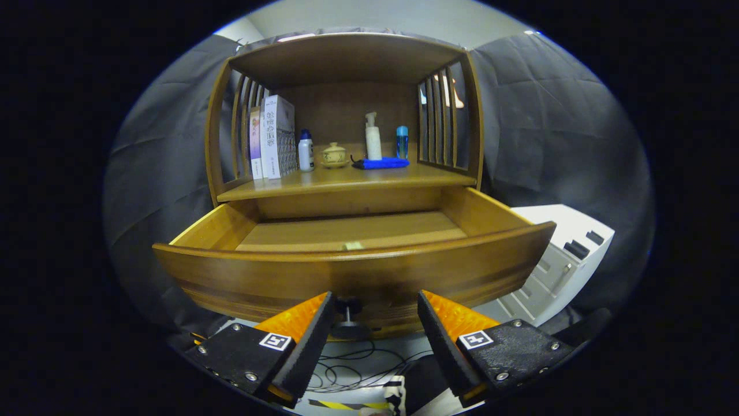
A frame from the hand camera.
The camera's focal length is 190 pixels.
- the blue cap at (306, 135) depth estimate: 18 in
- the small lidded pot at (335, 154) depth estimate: 19 in
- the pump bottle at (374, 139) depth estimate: 20 in
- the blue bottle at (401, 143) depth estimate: 21 in
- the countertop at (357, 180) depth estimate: 13 in
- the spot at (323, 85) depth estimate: 19 in
